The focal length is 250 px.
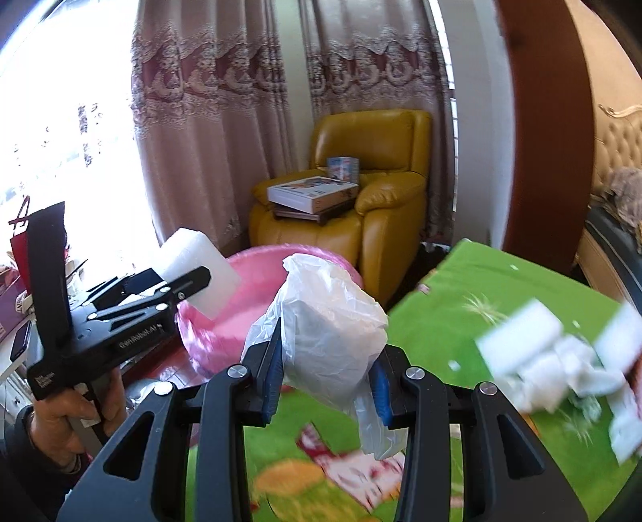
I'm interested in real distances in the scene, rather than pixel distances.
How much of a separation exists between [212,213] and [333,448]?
53.36 inches

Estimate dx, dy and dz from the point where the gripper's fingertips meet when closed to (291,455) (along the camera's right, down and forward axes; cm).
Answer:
(-2.7, 11.9, 2.8)

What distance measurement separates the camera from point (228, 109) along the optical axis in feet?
3.85

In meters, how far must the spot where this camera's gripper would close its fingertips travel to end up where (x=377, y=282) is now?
0.94

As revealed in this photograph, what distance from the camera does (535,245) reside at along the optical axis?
0.54 meters

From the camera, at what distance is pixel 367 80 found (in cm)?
145.3

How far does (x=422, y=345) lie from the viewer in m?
0.24

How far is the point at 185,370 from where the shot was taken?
3.641 ft

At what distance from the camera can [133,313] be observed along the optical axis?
121 mm

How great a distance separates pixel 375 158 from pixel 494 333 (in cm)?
144.8

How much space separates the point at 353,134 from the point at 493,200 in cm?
97.0

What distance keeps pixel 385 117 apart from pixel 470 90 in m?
0.58

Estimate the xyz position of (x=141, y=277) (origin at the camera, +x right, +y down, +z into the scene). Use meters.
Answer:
(-0.174, 0.012, 0.189)

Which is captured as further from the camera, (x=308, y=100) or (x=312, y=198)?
(x=308, y=100)

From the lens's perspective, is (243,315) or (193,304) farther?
(243,315)

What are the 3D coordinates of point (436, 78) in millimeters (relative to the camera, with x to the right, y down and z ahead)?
(734, -1213, 1142)

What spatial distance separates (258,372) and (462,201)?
1657 millimetres

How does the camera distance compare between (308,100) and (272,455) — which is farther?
(308,100)

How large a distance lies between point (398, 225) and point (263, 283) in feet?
2.55

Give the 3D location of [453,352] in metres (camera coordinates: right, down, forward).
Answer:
(0.135, 0.091, 0.222)

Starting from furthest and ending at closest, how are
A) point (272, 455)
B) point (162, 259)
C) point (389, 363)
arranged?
1. point (162, 259)
2. point (272, 455)
3. point (389, 363)

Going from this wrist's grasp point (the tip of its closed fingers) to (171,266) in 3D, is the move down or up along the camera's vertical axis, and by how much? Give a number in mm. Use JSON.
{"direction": "up", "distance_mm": 36}

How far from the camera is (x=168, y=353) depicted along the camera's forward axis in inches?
47.37

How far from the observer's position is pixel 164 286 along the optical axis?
0.15 metres

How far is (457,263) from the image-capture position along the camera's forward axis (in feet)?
1.17

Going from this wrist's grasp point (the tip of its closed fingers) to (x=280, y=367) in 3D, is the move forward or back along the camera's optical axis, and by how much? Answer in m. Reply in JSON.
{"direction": "back", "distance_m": 0.040}

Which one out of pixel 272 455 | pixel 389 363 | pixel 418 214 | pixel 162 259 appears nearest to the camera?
pixel 389 363
